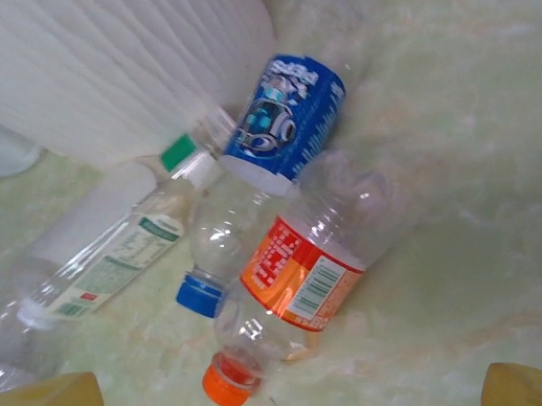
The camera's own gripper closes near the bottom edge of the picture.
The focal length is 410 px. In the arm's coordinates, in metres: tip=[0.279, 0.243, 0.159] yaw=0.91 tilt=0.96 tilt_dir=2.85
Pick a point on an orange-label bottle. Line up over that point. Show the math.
Orange-label bottle: pixel (293, 276)
Spot straight below the gripper: (421, 404)
Offset right in the picture ≈ -0.041 m
Offset up in the picture ≈ 0.059 m
Picture right, in the arm's axes = (cos(yaw), sin(yaw)) = (cos(0.91), sin(0.91)) = (0.614, 0.790)
Picture up, in the arm's axes = (-sin(yaw), cos(yaw)) = (-0.790, 0.614)
Move = offset right × picture right + offset up × picture up = -0.041 × (0.614, 0.790) + 0.059 × (-0.790, 0.614) = (-0.072, 0.004) m
Goal = tip + move = (0.279, 0.243) + (-0.072, 0.004) = (0.207, 0.247) m
Length of the move = √((-0.072)² + 0.004²) = 0.072 m
Lined up already (within 0.02 m)? 0.072 ≥ 0.02, so no
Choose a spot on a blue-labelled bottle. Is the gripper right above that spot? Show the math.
Blue-labelled bottle: pixel (286, 123)
Spot straight below the gripper: (421, 404)
Offset right in the picture ≈ -0.046 m
Offset up in the picture ≈ 0.160 m
Picture right, in the arm's axes = (cos(yaw), sin(yaw)) = (cos(0.91), sin(0.91)) = (0.614, 0.790)
Picture up, in the arm's axes = (-sin(yaw), cos(yaw)) = (-0.790, 0.614)
Move = offset right × picture right + offset up × picture up = -0.046 × (0.614, 0.790) + 0.160 × (-0.790, 0.614) = (-0.155, 0.062) m
Goal = tip + move = (0.279, 0.243) + (-0.155, 0.062) = (0.124, 0.305) m
Length of the move = √((-0.155)² + 0.062²) = 0.167 m
Lined up (within 0.02 m)? 0.167 ≥ 0.02, so no
